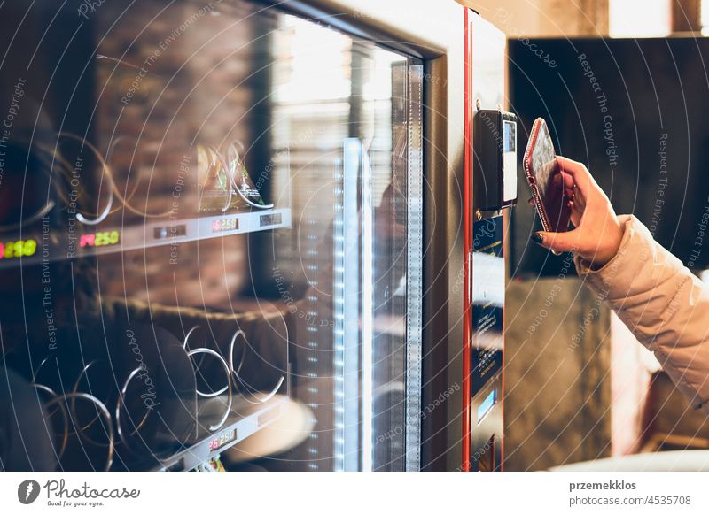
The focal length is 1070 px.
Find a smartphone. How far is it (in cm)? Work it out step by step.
Location: (547, 180)
Edge pixels: (534, 121), (559, 252)
Size in pixels = √((559 - 534)² + (252 - 121)²) = 133 px
Physical size ≈ 14.0 cm
Depth = focal length × physical size / size in pixels = 1070 × 14.0 / 133 = 112.6 cm
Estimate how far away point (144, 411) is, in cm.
98.3
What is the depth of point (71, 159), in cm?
91.7
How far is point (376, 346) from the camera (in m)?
1.13
